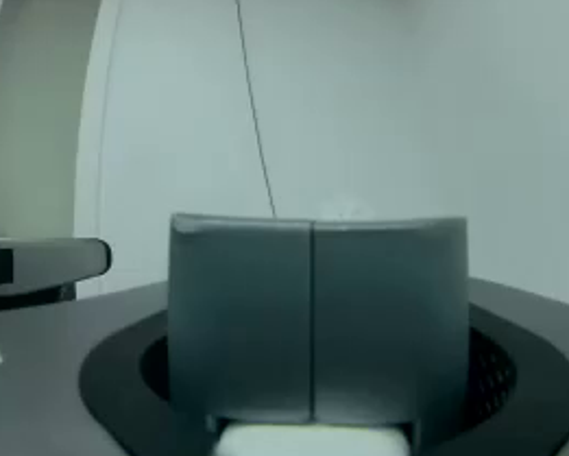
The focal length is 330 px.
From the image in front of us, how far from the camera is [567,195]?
71.9cm

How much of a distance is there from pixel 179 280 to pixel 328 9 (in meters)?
1.59

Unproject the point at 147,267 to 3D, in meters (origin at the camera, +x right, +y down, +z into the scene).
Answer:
(-0.530, 0.169, 1.317)

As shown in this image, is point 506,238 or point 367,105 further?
point 367,105

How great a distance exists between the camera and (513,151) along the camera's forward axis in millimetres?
888

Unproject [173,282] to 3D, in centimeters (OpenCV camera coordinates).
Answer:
(-2.4, 1.3, 7.6)

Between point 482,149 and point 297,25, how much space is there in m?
0.97

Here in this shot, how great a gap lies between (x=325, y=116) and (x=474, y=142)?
0.62 meters

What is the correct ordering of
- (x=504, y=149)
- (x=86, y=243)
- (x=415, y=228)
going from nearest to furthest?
(x=415, y=228) → (x=86, y=243) → (x=504, y=149)

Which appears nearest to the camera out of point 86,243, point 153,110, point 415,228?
point 415,228

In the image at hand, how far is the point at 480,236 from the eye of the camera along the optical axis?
114.0 cm

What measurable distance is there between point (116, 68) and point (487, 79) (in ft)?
4.89

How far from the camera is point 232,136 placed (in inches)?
51.22

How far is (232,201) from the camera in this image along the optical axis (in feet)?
4.34

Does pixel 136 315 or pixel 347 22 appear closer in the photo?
pixel 136 315

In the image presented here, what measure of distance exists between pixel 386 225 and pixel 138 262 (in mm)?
1380

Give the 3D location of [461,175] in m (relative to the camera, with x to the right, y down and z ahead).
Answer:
(0.696, -0.174, 1.191)

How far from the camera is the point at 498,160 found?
96.7 centimetres

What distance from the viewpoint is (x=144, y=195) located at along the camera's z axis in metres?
1.29

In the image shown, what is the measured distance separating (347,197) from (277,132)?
15.65 inches

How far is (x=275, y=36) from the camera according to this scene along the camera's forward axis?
127.8 centimetres

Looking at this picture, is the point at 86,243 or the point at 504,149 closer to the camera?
the point at 86,243

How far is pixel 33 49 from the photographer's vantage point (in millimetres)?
1325
